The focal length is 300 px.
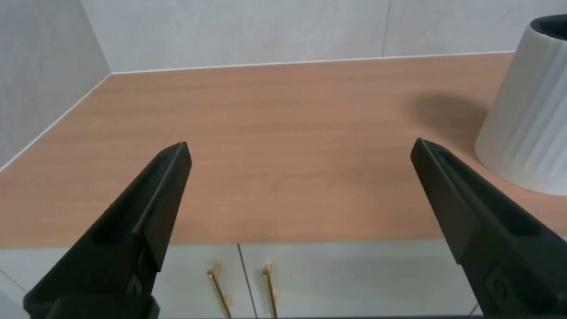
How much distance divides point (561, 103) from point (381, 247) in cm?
28.1

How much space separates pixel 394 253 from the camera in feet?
1.359

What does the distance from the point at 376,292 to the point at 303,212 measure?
21.6 cm

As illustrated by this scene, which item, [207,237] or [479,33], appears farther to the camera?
[479,33]

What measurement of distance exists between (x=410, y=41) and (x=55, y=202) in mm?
897

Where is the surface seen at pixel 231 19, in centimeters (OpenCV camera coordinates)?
(-13.7, -36.8, 79.0)

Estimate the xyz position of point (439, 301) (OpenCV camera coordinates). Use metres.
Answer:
(0.281, 0.258, 0.536)

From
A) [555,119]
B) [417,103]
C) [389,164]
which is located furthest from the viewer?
[417,103]

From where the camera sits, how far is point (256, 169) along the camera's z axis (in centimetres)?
49.4

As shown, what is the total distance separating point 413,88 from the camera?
28.45 inches

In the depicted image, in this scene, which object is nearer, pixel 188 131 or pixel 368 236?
pixel 368 236

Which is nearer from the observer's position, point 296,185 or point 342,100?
point 296,185

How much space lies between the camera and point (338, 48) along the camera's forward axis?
2.780 ft

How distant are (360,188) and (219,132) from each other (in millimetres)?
294

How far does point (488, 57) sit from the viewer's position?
84.9cm

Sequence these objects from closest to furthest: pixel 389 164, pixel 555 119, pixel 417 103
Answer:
pixel 555 119, pixel 389 164, pixel 417 103

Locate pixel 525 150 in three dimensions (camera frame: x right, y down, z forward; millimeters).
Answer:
(335, -12, 413)

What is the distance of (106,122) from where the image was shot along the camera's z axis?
2.092ft

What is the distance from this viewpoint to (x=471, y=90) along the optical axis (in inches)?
27.39

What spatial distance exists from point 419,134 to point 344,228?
0.904ft

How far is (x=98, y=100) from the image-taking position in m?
0.728

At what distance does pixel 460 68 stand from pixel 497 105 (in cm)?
41.2

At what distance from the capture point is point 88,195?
1.496ft
